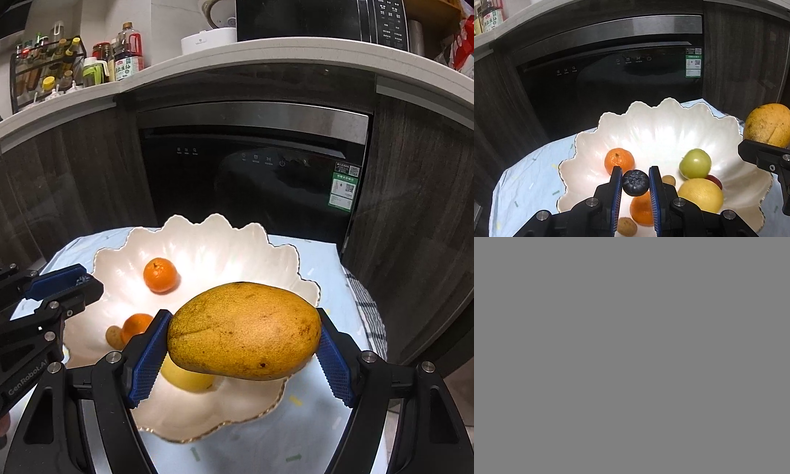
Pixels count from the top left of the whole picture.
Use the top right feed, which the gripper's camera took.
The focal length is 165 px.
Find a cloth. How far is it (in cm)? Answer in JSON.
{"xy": [525, 174], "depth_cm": 28.1}
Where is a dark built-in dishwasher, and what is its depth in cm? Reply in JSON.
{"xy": [610, 75], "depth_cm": 44.9}
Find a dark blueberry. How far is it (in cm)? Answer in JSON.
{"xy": [635, 183], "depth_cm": 11.4}
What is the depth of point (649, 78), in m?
0.447
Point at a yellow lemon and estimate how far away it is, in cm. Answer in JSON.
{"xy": [702, 195], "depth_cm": 16.6}
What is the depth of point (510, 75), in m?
0.440
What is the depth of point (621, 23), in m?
0.348
